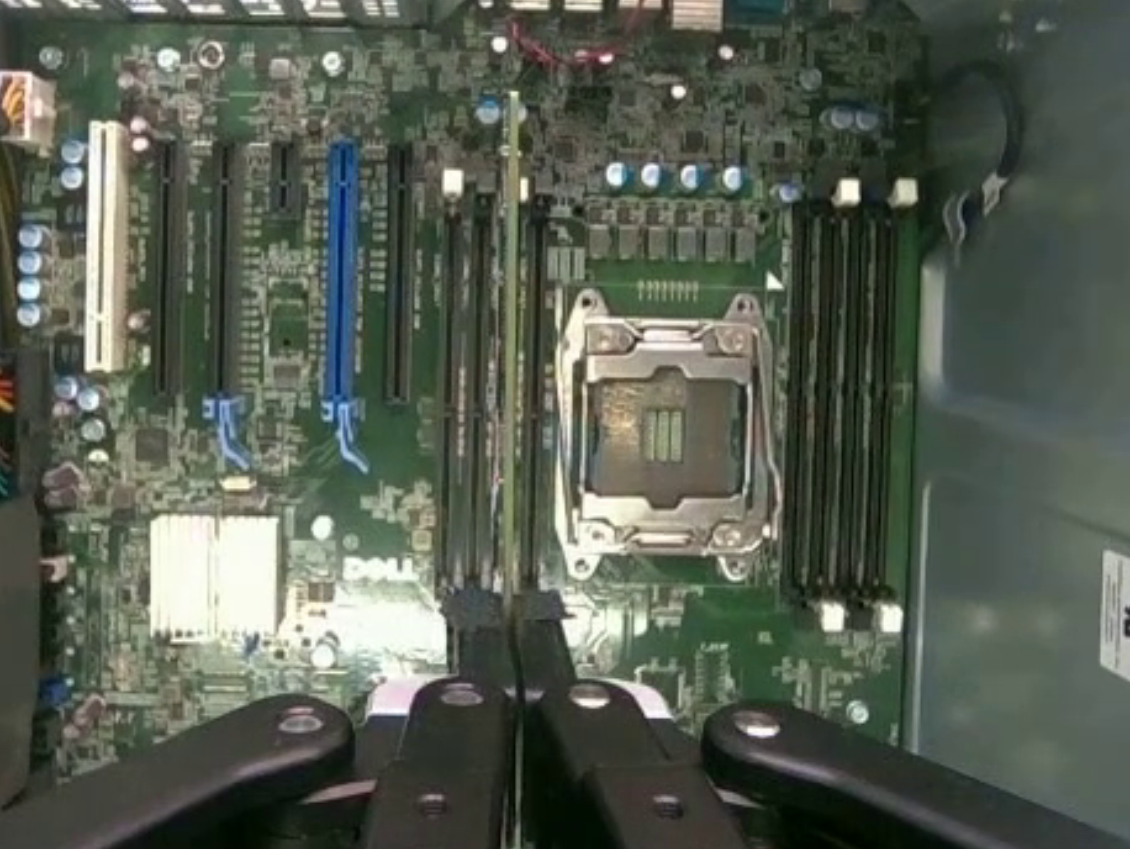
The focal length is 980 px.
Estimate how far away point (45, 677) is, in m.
0.346
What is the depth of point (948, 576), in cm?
32.6
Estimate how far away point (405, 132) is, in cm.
34.5
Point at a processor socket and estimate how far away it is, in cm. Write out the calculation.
Location: (659, 470)
Edges: (656, 319), (664, 553)
Apparent size = sqrt((664 - 656)^2 + (553 - 319)^2) = 234 px
Actual size ≈ 8.3 cm
Distance from the camera = focal length * actual size / apparent size = 980 * 8.3 / 234 = 34.8 cm
